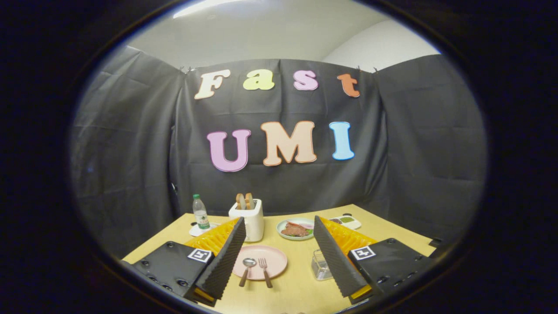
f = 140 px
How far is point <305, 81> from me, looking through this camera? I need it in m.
I'd say 0.895 m.

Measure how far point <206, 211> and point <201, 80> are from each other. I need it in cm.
That's roughly 117.2 cm.

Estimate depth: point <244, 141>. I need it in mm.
It's about 879 mm away.

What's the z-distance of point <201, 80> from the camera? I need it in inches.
32.4 in, roughly.

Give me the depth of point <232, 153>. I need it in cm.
Looks like 87.7 cm.

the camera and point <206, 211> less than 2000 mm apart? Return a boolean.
True

